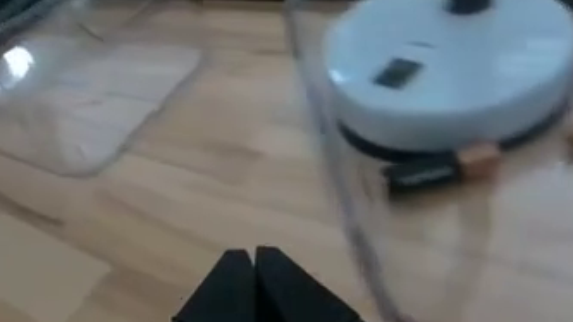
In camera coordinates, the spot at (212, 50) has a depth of 15.9 inches.
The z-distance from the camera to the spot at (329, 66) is 11.9 inches.
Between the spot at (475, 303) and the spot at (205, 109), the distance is 7.7 inches.
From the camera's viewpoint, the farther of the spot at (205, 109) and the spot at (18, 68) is the spot at (205, 109).
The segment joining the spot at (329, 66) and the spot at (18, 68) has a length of 6.4 inches.
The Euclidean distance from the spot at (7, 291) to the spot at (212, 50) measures 8.6 inches.
